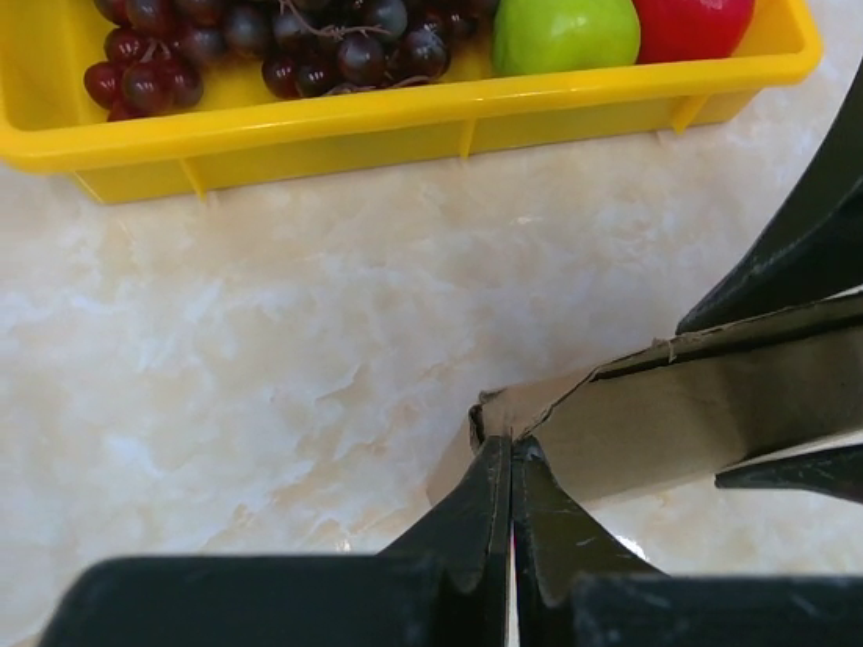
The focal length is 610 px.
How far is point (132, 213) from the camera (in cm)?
27.8
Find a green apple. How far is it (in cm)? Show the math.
Position in the image: (544, 35)
Edges: (494, 36), (639, 36)
Size in the image = 639 - 494 = 145 px
Physical size ≈ 7.0 cm
Depth = focal length * physical size / size in the image = 610 * 7.0 / 145 = 29.4 cm
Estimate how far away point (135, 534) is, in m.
0.25
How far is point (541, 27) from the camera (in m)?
0.28
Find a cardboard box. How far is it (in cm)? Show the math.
Position in the image: (694, 404)
Edges: (692, 334), (729, 464)
Size in the image = sqrt((729 - 692)^2 + (464 - 334)^2) = 135 px
Physical size ≈ 3.7 cm
Depth = focal length * physical size / size in the image = 610 * 3.7 / 135 = 16.7 cm
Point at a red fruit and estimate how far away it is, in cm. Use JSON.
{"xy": [683, 28], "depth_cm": 30.1}
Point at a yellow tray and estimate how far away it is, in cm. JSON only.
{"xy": [245, 138], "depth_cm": 23.6}
